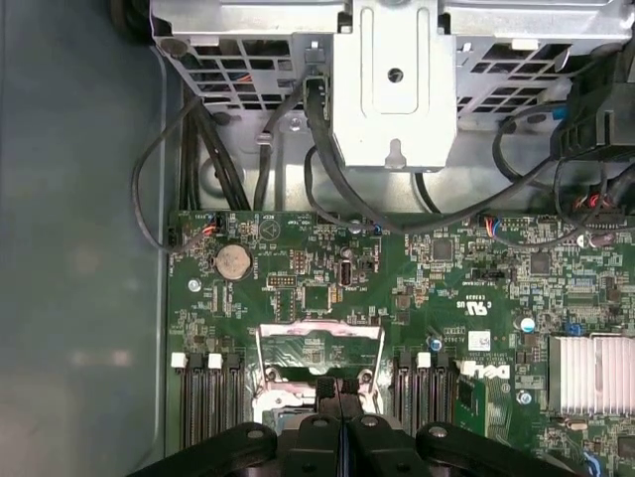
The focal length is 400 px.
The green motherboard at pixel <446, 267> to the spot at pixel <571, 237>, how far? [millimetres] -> About 69 mm apart.
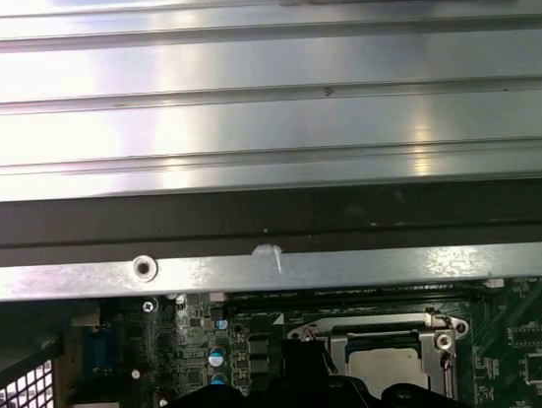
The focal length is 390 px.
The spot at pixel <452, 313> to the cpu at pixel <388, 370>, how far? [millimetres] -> About 49 mm apart.
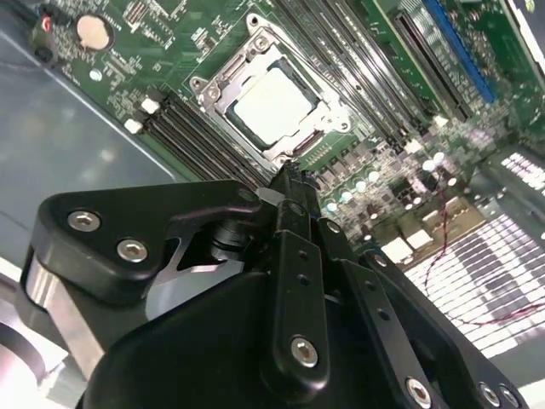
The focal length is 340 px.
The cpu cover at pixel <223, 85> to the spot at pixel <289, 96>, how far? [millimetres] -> About 45 mm apart.
